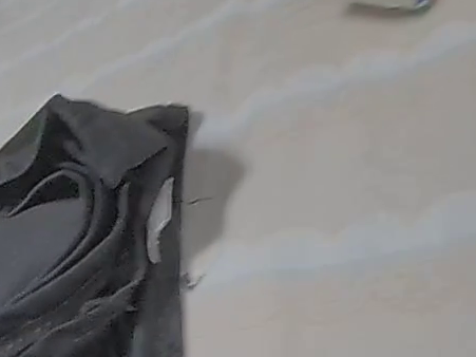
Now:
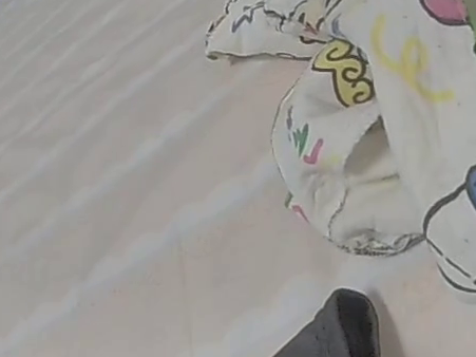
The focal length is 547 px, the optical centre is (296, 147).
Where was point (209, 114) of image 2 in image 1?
out of view
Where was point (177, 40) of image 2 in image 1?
out of view
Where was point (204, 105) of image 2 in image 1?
out of view
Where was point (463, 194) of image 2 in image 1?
out of view
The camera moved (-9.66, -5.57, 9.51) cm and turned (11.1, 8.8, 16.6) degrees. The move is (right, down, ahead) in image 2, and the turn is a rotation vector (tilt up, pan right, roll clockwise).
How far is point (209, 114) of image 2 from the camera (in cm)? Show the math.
Same point in image 1: out of view, so can't triangulate
Depth by eye ≈ 31.1 cm
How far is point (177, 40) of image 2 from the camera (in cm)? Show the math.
Same point in image 1: out of view, so can't triangulate
Depth by eye ≈ 38.7 cm
